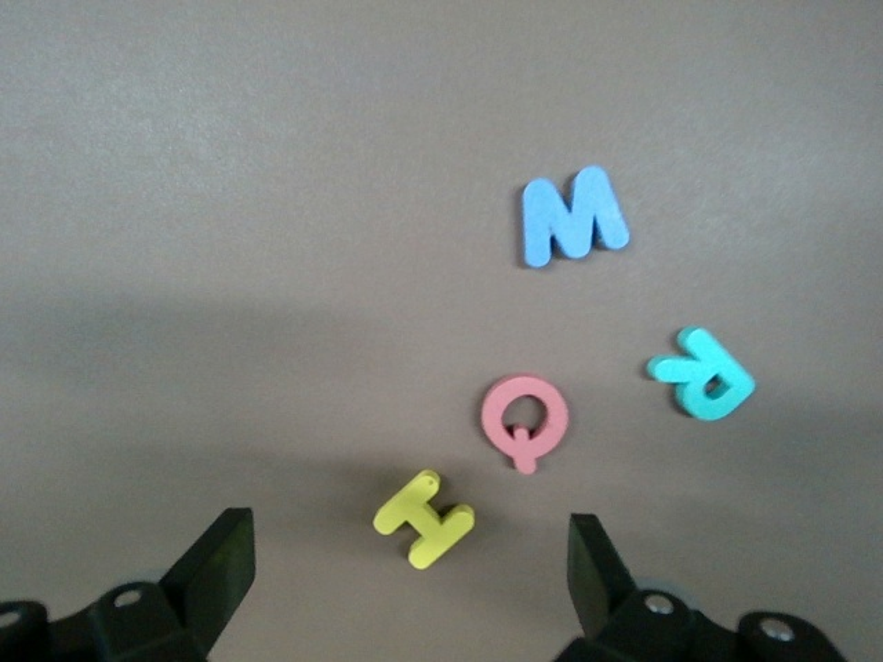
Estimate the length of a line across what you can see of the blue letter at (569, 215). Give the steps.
Physical span ~ 3.6 cm
Edges: (522, 226), (619, 204)
Span in the image = sqrt((619 - 522)**2 + (226 - 204)**2) = 99 px
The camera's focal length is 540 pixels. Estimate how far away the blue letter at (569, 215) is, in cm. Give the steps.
Depth = focal length * physical span / span in the image = 540 * 3.6 / 99 = 19.6 cm
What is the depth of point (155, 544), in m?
0.221
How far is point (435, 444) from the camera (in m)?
0.214
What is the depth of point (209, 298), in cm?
20.8
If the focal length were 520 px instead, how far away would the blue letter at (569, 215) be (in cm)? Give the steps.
Depth = focal length * physical span / span in the image = 520 * 3.6 / 99 = 18.9 cm
